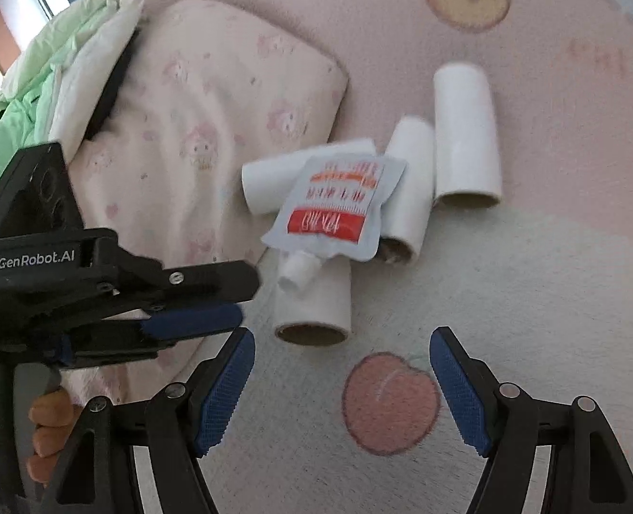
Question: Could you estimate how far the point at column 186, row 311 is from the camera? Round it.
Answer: 0.11 m

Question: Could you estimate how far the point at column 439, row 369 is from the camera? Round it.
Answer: 0.09 m

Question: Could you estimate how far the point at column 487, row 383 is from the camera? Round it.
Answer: 0.07 m

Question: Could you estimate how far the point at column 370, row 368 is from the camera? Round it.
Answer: 0.16 m

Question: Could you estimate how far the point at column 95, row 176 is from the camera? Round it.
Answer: 0.18 m

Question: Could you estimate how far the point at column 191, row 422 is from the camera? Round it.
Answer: 0.06 m

